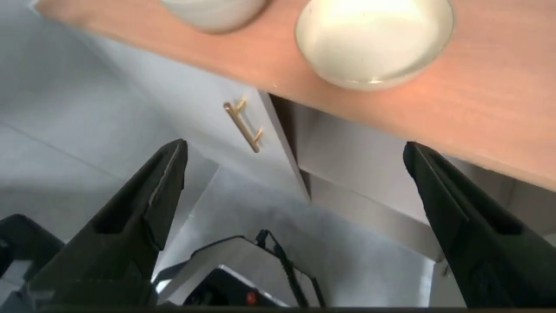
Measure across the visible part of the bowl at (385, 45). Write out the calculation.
Real size: about 13.7 cm
Edge pixels: (297, 45), (445, 45)
Size in pixels = 445 - 297 = 148 px
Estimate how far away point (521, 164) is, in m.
0.222
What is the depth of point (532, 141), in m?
0.229
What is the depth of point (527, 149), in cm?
22.6
